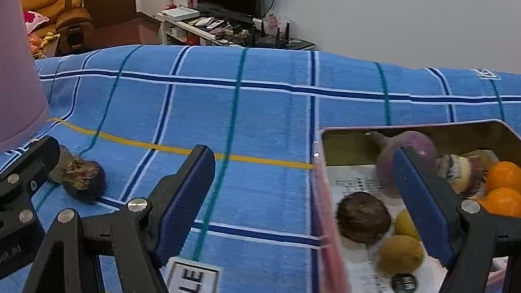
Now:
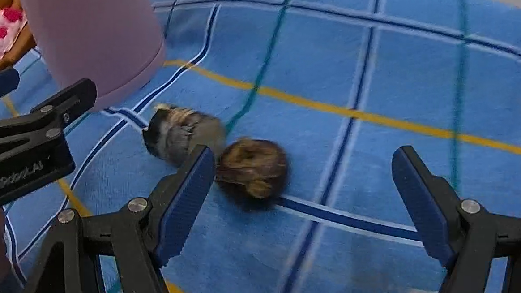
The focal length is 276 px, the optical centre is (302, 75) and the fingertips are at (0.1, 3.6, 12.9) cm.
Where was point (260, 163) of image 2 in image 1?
[83, 170]
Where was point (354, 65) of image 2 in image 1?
[158, 112]
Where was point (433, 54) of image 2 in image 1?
[213, 98]
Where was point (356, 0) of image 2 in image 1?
[163, 66]
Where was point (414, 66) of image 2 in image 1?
[198, 109]
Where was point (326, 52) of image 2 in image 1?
[141, 105]
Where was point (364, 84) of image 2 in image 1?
[163, 125]
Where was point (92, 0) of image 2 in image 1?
[0, 68]
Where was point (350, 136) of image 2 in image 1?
[148, 160]
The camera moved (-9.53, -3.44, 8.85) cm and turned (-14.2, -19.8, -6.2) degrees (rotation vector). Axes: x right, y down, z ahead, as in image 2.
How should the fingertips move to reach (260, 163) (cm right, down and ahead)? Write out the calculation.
Same point in image 1: (83, 170)
Lens distortion: too large to triangulate
Estimated depth ≈ 13.9 cm
Right of the camera ≈ -2.2 cm
Down from the camera ≈ 4.6 cm
Offset = (right, down, depth) - fingertips = (-2.2, 4.6, 13.9) - (0.1, 3.6, 12.9) = (-2.3, 1.0, 1.0) cm
Between the fingers? maybe
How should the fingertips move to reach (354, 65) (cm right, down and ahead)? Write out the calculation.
Same point in image 1: (158, 112)
Lens distortion: too large to triangulate
Estimated depth ≈ 21.2 cm
Right of the camera = (x - centre x) · depth / focal length = (354 - 302) · 21.2 / 276 = 4.0 cm
Down from the camera = (y - centre y) · depth / focal length = (65 - 75) · 21.2 / 276 = -0.8 cm
Offset = (right, down, depth) - fingertips = (4.0, -0.8, 21.2) - (0.1, 3.6, 12.9) = (3.9, -4.4, 8.3) cm
Between the fingers? no
